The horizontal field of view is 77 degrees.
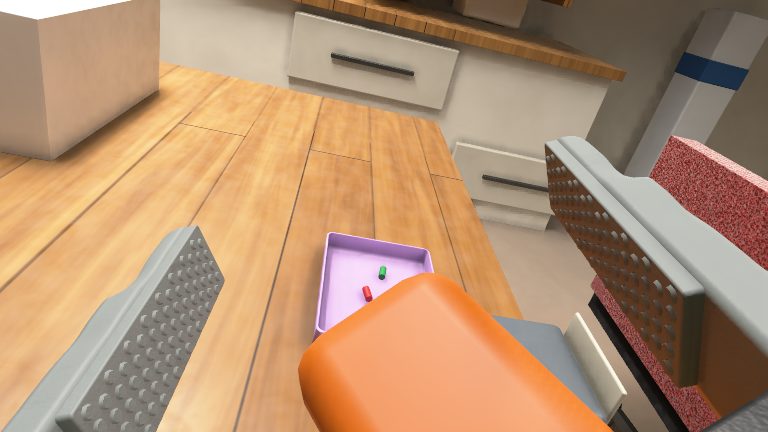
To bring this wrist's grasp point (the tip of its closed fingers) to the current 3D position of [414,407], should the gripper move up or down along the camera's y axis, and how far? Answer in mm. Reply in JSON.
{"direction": "down", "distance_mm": 48}

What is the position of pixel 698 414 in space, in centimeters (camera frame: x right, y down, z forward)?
(60.1, 37.9, 92.1)

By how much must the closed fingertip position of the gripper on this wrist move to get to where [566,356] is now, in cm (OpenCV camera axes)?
(18.7, 14.2, 34.0)

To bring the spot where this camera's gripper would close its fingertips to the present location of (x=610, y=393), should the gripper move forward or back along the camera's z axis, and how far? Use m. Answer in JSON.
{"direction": "forward", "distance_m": 0.291}

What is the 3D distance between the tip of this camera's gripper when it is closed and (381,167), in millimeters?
937

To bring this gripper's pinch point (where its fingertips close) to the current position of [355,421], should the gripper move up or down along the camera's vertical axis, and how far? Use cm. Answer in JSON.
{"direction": "down", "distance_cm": 5.2}

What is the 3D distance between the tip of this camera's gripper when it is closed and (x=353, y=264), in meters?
0.574

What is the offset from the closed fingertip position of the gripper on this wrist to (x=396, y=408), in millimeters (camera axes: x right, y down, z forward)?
(6, 48, -25)

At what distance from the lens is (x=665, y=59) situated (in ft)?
10.601

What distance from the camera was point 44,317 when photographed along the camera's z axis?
503 millimetres

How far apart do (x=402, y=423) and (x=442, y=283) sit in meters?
0.044

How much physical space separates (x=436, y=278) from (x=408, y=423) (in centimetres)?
4.6

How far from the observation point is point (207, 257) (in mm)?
146

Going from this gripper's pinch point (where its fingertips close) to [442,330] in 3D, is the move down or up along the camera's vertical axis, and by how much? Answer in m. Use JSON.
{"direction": "down", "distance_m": 0.032}

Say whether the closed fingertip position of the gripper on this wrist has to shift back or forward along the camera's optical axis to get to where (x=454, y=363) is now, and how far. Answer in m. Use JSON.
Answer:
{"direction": "back", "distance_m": 0.020}

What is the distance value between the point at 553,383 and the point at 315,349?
0.066 m

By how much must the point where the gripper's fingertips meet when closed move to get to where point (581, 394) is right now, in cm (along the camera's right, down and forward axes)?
(18.5, 16.4, 29.7)

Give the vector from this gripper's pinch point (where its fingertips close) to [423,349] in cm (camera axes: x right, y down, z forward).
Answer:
(1.4, 3.6, -1.5)

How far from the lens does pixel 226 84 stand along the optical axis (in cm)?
134.4

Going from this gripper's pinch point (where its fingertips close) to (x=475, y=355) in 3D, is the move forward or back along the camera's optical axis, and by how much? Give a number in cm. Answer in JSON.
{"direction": "back", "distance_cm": 2.0}
